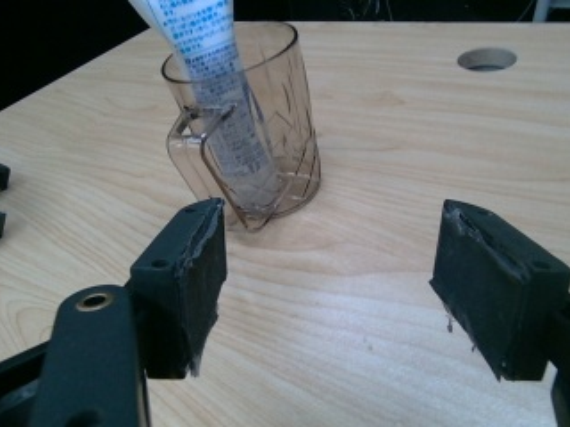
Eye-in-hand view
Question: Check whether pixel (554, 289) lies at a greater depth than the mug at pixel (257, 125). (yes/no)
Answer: No.

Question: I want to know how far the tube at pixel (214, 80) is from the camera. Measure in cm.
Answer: 18.5

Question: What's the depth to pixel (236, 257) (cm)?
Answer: 23.8

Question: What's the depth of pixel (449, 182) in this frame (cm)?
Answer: 24.2

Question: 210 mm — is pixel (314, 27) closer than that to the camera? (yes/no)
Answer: No.

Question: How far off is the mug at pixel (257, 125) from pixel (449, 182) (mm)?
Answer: 128

